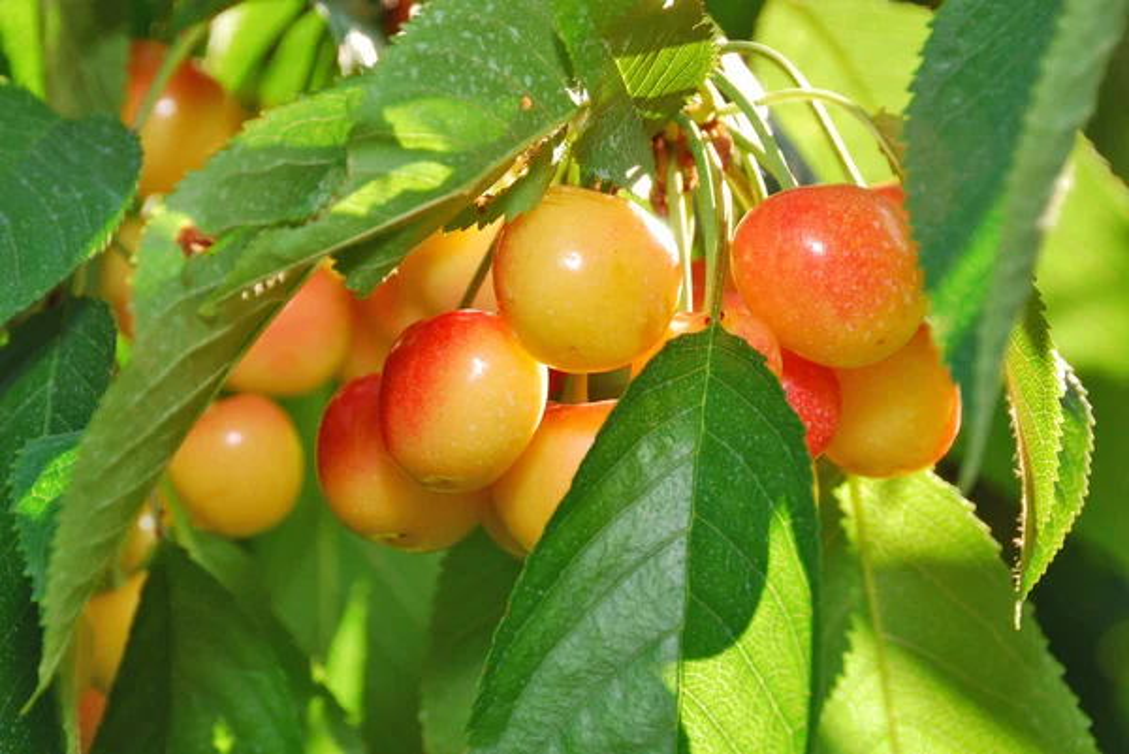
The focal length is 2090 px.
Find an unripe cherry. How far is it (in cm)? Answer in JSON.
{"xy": [460, 399], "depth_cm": 25.5}
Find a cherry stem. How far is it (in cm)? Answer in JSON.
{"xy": [708, 213], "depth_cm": 26.5}
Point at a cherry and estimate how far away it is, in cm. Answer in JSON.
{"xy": [830, 273], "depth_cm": 24.7}
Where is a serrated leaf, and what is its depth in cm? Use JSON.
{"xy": [145, 414], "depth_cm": 22.5}
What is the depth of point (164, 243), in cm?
22.7
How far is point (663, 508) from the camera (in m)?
0.25
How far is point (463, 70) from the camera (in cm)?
23.4
